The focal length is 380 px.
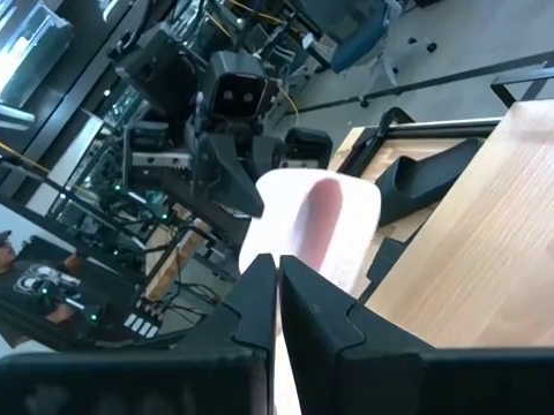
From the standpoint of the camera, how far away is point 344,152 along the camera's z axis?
37.80 inches

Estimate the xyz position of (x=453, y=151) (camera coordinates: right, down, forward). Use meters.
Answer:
(0.269, -0.086, 0.595)

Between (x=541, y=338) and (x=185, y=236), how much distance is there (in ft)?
5.552

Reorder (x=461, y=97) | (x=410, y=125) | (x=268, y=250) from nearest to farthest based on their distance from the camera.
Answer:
(x=268, y=250) → (x=410, y=125) → (x=461, y=97)

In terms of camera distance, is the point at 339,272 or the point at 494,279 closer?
the point at 339,272

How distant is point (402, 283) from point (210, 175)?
0.201m

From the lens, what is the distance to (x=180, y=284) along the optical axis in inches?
71.80

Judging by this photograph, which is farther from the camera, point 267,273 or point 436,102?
point 436,102

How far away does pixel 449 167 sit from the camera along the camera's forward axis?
58.2 cm

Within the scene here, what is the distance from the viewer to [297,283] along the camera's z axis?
87 mm

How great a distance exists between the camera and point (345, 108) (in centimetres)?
355.1

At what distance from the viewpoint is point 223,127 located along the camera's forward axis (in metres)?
0.322

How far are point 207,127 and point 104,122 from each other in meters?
4.841

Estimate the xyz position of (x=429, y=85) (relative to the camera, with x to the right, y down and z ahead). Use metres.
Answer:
(1.014, -0.812, 2.571)

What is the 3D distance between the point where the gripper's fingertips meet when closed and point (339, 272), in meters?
0.078

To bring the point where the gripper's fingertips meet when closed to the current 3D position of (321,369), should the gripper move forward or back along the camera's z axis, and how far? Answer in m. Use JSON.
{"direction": "back", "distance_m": 0.038}

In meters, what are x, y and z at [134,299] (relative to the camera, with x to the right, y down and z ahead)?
(-0.737, 0.473, 1.892)

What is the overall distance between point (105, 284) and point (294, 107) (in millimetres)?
3599

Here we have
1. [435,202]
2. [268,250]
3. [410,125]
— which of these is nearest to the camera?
[268,250]

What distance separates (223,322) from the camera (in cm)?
6.6

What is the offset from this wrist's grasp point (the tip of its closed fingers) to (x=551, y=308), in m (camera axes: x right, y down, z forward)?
(0.170, 0.046, 0.139)

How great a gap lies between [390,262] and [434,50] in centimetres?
279.7

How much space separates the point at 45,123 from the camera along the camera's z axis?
4.318m

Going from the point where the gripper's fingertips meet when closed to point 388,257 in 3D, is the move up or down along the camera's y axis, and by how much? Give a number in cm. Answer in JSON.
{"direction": "down", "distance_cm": 5.1}

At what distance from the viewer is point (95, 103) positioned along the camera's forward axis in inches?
175.80

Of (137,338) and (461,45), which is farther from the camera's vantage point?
(461,45)

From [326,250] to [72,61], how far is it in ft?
16.604
